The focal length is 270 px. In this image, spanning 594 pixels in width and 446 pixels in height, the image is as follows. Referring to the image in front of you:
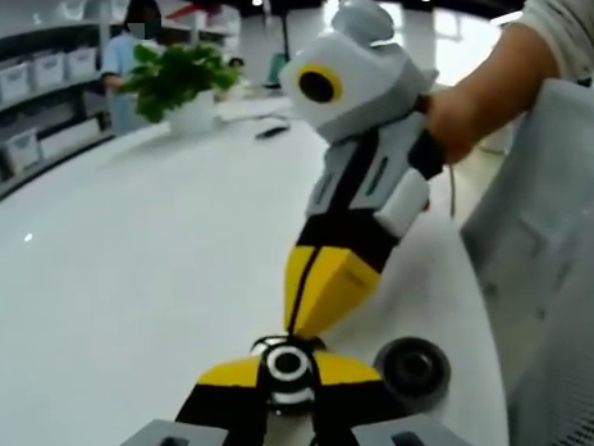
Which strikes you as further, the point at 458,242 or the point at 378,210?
the point at 458,242

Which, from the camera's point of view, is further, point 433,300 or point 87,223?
point 87,223

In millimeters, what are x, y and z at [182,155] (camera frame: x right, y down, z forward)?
(-245, -147, 538)

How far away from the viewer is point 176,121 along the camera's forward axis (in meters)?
0.690

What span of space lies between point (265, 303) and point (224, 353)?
0.155ft

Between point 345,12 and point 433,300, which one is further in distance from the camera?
point 433,300

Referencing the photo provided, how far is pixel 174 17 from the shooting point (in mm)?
2584

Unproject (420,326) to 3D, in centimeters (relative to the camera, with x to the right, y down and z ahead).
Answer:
(8.0, 6.5, 15.4)

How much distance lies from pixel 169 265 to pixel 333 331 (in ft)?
0.488

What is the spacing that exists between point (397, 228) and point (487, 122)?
149 mm

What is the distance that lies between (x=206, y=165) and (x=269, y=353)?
1.313ft

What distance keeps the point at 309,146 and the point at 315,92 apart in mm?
384

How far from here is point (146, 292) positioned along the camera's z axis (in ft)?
0.613

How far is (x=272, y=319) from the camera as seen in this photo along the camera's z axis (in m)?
0.166

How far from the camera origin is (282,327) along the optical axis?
6.34 inches

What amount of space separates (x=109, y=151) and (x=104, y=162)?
0.590 ft

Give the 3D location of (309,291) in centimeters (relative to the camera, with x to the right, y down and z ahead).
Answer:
(0.6, 3.2, 12.4)

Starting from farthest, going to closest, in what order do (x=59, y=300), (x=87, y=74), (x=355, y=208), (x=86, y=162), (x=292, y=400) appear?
1. (x=87, y=74)
2. (x=86, y=162)
3. (x=59, y=300)
4. (x=355, y=208)
5. (x=292, y=400)

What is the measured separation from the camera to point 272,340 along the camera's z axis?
0.436 ft

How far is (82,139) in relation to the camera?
179.6 cm

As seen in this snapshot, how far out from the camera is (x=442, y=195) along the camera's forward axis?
1.044ft

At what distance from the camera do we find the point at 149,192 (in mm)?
371

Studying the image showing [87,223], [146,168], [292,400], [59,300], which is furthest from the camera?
[146,168]
